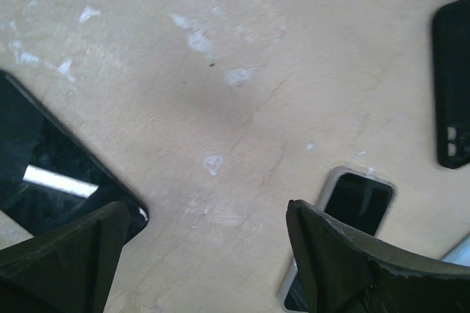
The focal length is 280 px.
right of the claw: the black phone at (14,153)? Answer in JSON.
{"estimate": false}

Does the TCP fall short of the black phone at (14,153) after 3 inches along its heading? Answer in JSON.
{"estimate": false}

